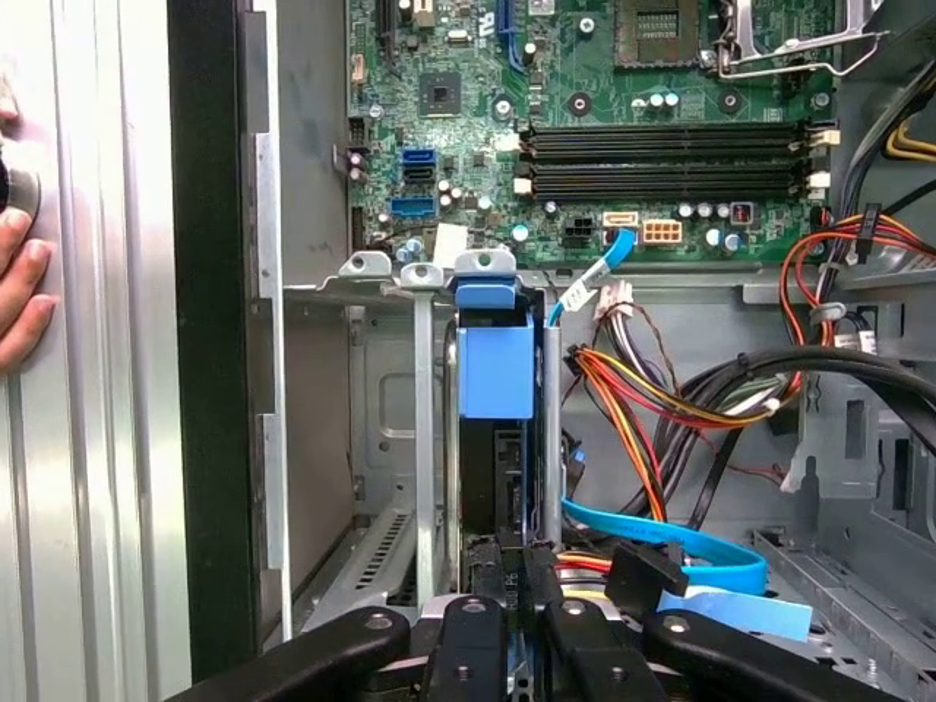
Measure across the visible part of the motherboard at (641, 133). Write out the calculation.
True span ≈ 22.8 cm
Endpoints: (350, 133), (815, 133)
Span in the image = 815 - 350 = 465 px
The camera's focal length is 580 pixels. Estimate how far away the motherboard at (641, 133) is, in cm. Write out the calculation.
Distance from the camera = focal length × true span / span in the image = 580 × 22.8 / 465 = 28.4 cm
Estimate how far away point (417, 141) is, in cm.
30.1
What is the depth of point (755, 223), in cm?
29.1
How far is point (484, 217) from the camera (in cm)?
30.0
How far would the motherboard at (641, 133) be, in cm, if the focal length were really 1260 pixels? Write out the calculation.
Distance from the camera = focal length × true span / span in the image = 1260 × 22.8 / 465 = 61.8 cm
